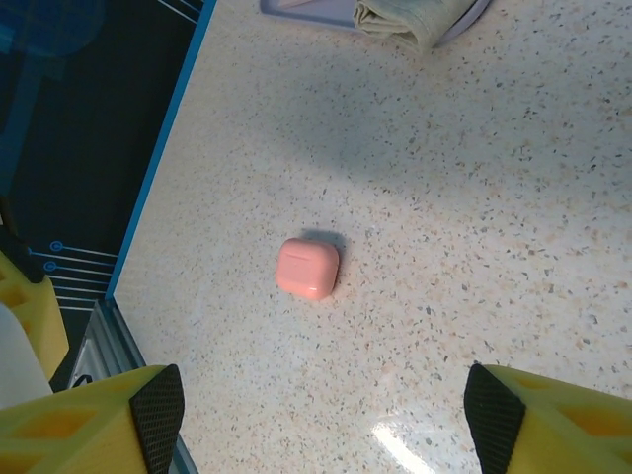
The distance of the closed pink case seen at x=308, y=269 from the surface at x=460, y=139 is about 13.7 cm.
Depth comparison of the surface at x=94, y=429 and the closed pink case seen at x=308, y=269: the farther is the closed pink case seen at x=308, y=269.
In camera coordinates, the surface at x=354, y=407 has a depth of 26.0 cm.
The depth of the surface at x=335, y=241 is 30.4 cm.
